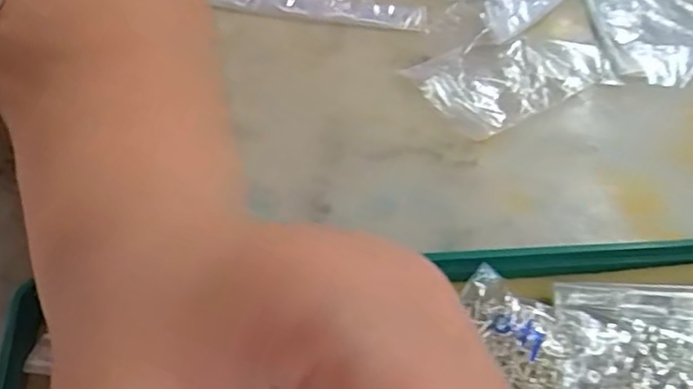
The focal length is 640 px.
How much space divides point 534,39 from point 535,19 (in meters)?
0.01

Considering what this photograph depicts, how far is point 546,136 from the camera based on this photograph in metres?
0.32

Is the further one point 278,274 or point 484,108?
point 484,108

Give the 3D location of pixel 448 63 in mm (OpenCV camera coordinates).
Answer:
(54, -70, 342)

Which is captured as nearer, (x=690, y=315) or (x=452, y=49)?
(x=690, y=315)

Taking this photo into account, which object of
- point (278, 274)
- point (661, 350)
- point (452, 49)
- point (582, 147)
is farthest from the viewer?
point (452, 49)

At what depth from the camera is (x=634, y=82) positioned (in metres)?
0.34

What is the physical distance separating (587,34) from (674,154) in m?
0.09

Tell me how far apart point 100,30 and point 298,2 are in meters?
0.16

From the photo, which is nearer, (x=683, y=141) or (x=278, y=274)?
(x=278, y=274)

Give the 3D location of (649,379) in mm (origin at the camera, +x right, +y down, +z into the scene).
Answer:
(99, 61, 211)

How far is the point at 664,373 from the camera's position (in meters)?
0.21

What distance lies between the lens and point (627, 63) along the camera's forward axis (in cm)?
34.6

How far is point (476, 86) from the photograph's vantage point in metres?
0.33

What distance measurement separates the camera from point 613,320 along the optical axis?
0.22 meters

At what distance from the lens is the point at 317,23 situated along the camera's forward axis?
351 millimetres

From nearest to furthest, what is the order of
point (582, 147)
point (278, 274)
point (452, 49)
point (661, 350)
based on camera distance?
1. point (278, 274)
2. point (661, 350)
3. point (582, 147)
4. point (452, 49)

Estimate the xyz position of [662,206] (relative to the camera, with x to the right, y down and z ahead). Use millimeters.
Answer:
(147, 6, 300)

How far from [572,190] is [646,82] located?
8.6 centimetres

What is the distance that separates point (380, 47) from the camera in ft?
1.14

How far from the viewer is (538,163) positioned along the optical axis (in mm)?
301

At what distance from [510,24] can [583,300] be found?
18.1cm

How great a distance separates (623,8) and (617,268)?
20.2cm
